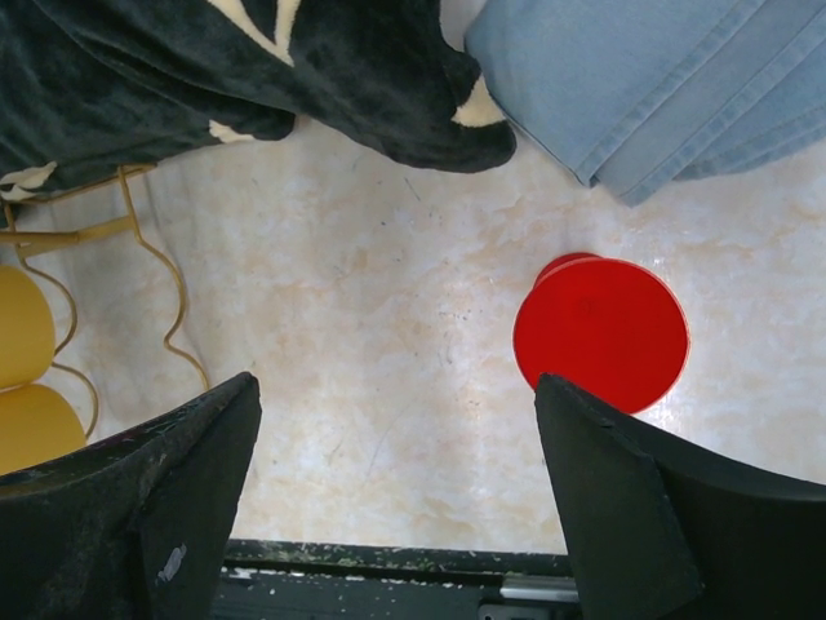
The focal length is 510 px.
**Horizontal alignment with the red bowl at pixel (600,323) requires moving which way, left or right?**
right

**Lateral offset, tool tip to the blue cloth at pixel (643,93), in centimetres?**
16.1 to the right

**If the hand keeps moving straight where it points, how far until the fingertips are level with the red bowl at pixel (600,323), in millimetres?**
76

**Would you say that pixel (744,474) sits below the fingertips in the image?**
yes

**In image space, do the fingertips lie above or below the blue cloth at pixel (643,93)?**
below

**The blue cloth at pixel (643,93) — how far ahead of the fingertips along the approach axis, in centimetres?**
25.3

